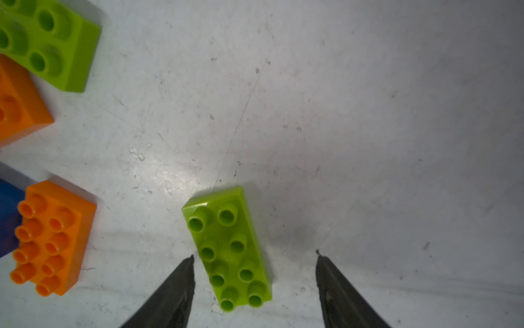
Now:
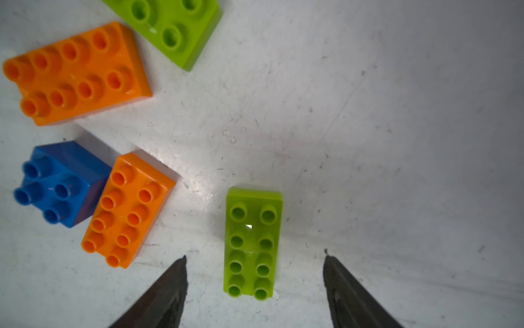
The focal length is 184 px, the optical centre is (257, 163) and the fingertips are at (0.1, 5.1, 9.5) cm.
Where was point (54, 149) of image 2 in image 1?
out of view
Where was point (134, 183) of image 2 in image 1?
[47, 212]
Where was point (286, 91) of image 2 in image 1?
[182, 100]
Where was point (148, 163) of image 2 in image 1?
[65, 188]
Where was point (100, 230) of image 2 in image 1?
[23, 262]
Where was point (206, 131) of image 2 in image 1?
[114, 151]
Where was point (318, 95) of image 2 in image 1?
[215, 100]
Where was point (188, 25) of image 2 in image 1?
[58, 46]
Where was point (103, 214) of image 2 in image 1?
[26, 245]
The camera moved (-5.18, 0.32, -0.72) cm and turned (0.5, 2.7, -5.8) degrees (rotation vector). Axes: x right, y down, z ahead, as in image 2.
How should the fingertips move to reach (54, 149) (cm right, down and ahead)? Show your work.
Same point in image 1: out of view, so can't triangulate
Estimated depth ≈ 9.5 cm
Right of the camera = (x − centre x) × depth ÷ focal length = (54 − 257) × 9.5 ÷ 184 = -10.5 cm
Down from the camera = (y − centre y) × depth ÷ focal length = (149 − 163) × 9.5 ÷ 184 = -0.7 cm
Offset = (right, down, depth) − fingertips = (-10.5, -0.7, 9.5) − (0.1, 5.1, 9.5) = (-10.6, -5.8, 0.0) cm
Would the fingertips close on that exact spot? no
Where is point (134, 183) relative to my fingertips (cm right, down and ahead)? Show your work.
Same point in image 1: (47, 212)
Lens distortion: small
Corrected for the turn = (47, 212) rotated by (-0.5, -2.7, 5.8) degrees = (21, 193)
Disparity in x = 21 − 134 = -113 px
Pixels from centre = 21 − 257 = -236 px
Depth = (focal length × move right − pixels from centre × move ahead) ÷ disparity = (184 × (-5.18) − (-236) × (-0.72)) ÷ (-113) = (-953.12 − 169.92) ÷ (-113) = -1123.04 ÷ (-113) = 9.9 cm
Right of the camera = (x − centre x) × depth ÷ focal length = (134 − 257) × 9.9 ÷ 184 = -6.6 cm
Down from the camera = (y − centre y) × depth ÷ focal length = (183 − 163) × 9.9 ÷ 184 = 1.1 cm
Offset = (right, down, depth) − fingertips = (-6.6, 1.1, 9.9) − (0.1, 5.1, 9.5) = (-6.7, -4.0, 0.4) cm
Would the fingertips close on that exact spot? no
